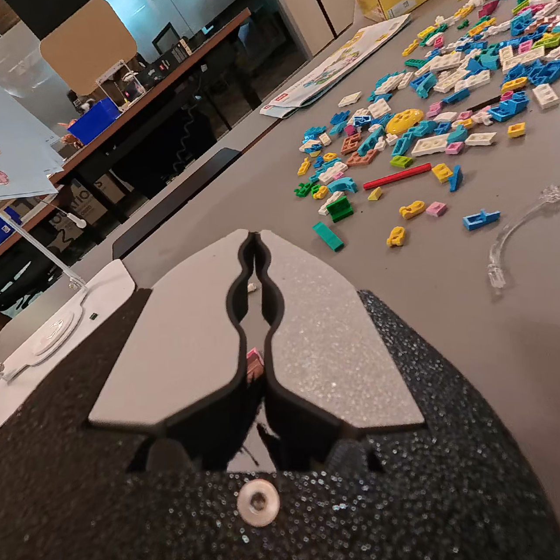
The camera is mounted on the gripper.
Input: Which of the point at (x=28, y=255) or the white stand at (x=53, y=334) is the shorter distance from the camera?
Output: It looks like the white stand at (x=53, y=334) is nearer.
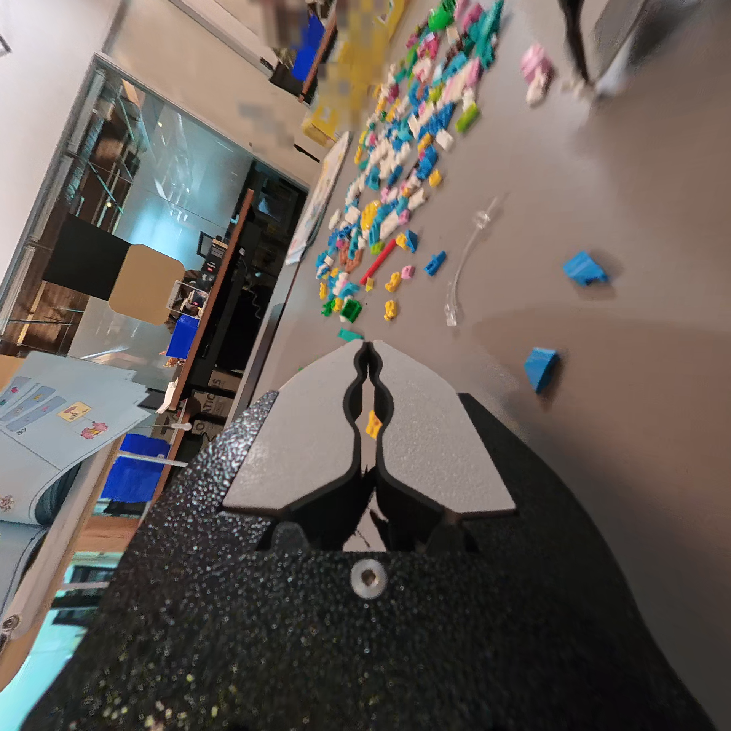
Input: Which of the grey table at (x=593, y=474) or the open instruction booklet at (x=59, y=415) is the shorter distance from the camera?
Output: It looks like the grey table is nearer.
